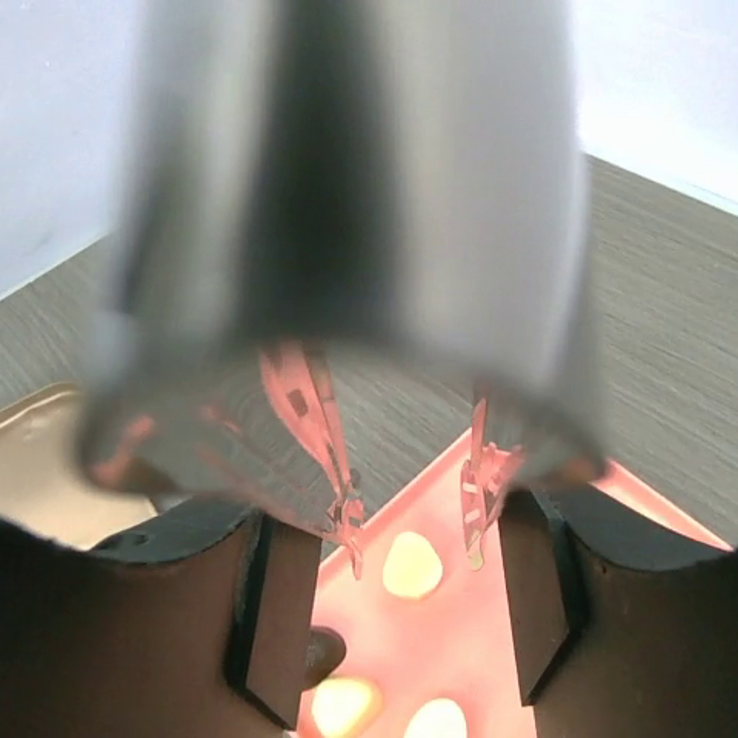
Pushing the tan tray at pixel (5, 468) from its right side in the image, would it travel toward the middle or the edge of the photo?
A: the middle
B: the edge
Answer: B
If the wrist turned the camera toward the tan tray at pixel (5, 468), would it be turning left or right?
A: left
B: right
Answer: A
